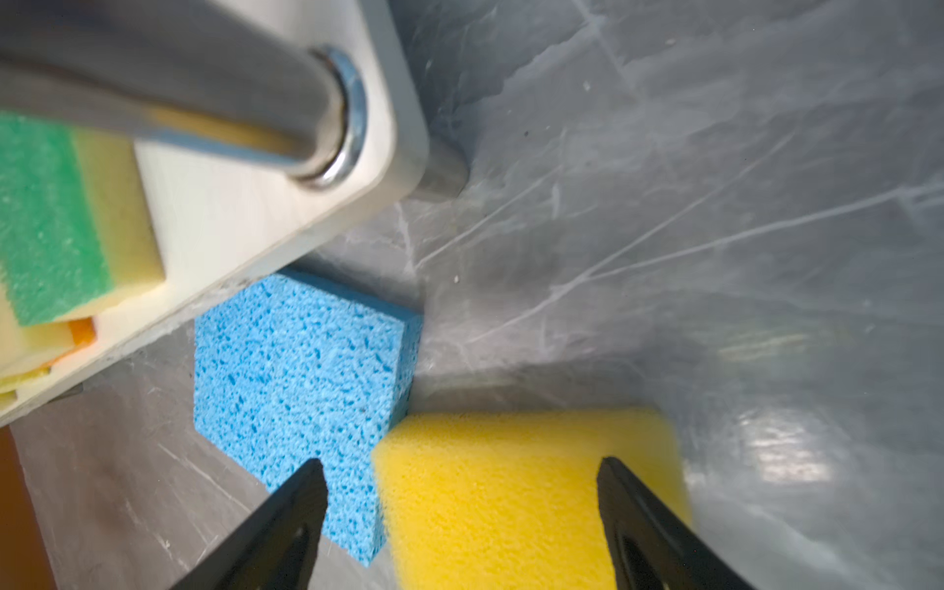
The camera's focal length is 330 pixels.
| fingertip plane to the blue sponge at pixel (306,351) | 0.075 m. |
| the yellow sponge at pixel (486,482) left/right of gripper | Right. |
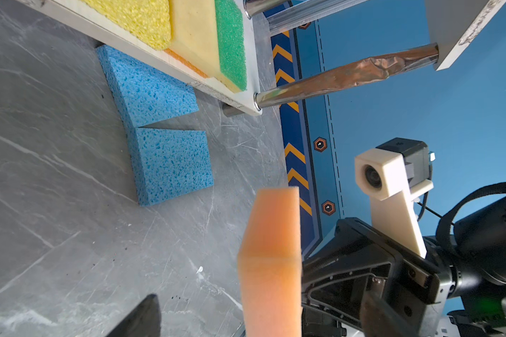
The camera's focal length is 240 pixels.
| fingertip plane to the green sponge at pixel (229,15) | 0.306 m. |
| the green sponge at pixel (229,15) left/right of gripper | Left. |
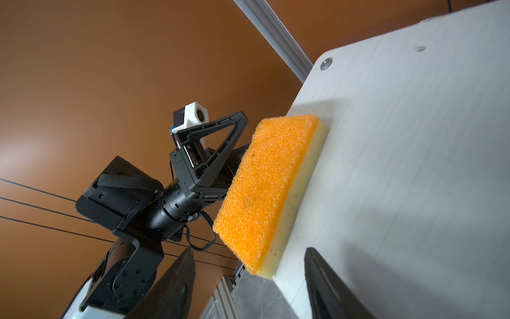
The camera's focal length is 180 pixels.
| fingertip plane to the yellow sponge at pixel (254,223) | 0.038 m. |
